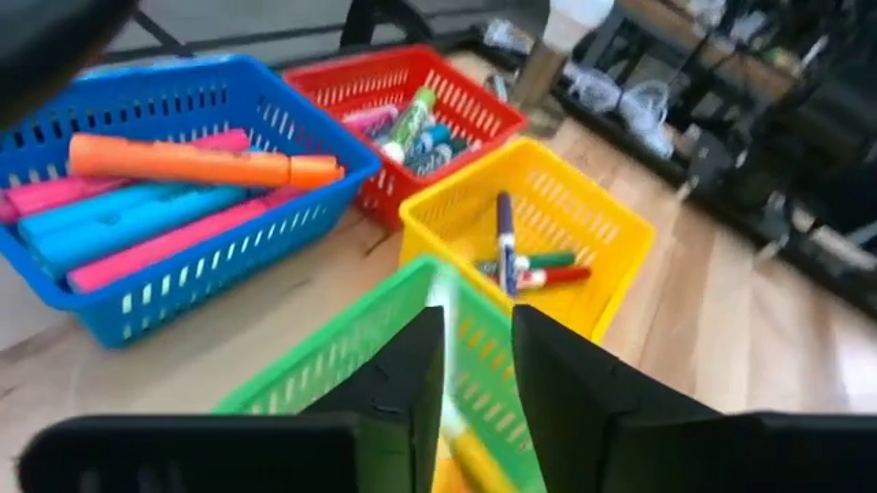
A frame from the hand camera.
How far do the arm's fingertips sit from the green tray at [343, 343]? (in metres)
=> 0.080 meters
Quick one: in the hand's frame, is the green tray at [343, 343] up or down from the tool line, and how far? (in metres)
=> 0.037 meters down
